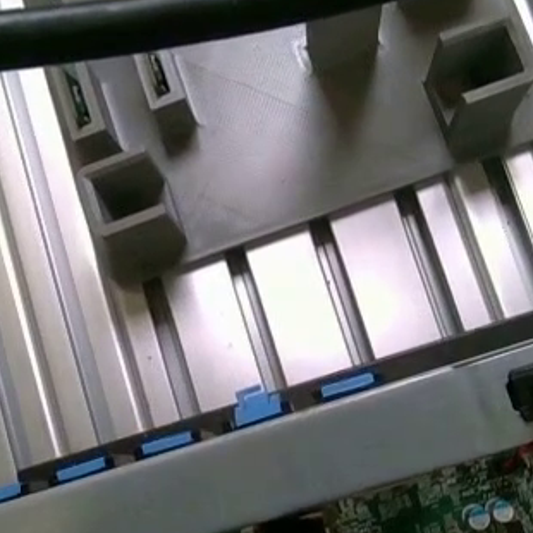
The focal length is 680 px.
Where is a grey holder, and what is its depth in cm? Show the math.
Position in the image: (478, 79)
Edges: (433, 104), (526, 66)
Size in pixels = sqrt((526 - 433)^2 + (104 - 66)^2) = 100 px
Real size ≈ 4.1 cm
Distance from the camera = focal length * real size / size in pixels = 680 * 4.1 / 100 = 27.9 cm
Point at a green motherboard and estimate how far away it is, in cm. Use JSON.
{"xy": [490, 523], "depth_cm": 25.8}
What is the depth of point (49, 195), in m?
0.32
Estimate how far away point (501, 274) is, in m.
0.29
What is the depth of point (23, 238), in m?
0.32
